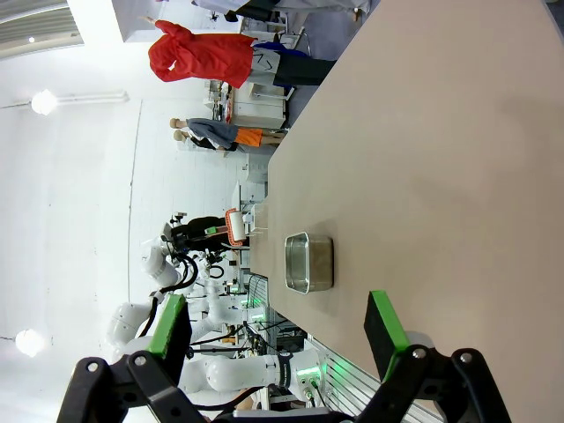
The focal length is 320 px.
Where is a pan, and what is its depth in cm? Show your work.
Location: (308, 261)
Endpoints: (309, 233), (309, 293)
Size in the image = 293 − 233 = 60 px
Actual size ≈ 11.4 cm
Depth = focal length × actual size ÷ size in the image = 320 × 11.4 ÷ 60 = 60.8 cm
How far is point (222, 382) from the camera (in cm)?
91.7
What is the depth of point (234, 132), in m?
4.245
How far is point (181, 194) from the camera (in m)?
5.003
